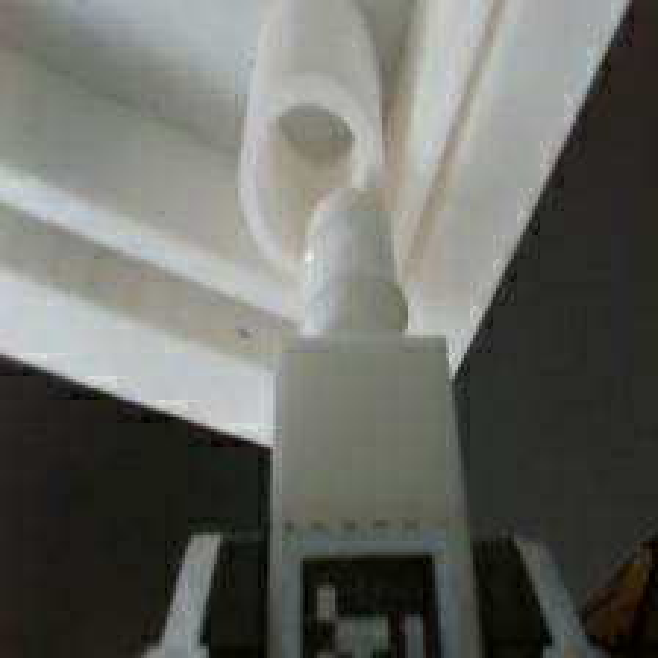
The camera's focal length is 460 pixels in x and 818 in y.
Prompt: Depth reading at pixel (183,51)?
Response: 4.7 inches.

Prompt: Depth reading at pixel (550,348)?
Response: 6.7 inches.

Prompt: Depth reading at pixel (259,51)?
Response: 4.5 inches.

